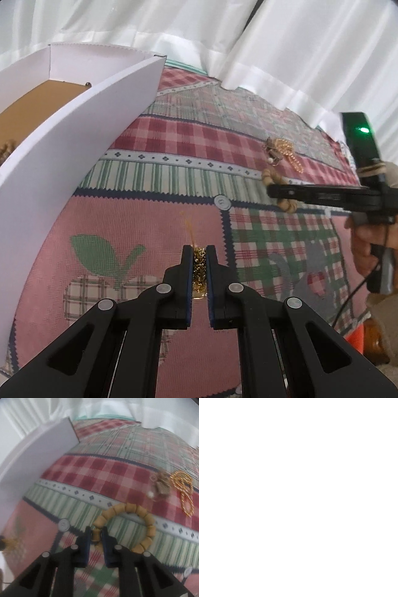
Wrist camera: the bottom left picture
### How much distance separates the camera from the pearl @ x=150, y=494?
The z-distance from the camera to the pearl @ x=150, y=494 is 5.5 inches.

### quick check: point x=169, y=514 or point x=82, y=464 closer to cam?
Of point x=169, y=514 and point x=82, y=464, the camera is closer to point x=169, y=514.

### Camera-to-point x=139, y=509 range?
The distance between the lens and point x=139, y=509 is 5.2 inches.

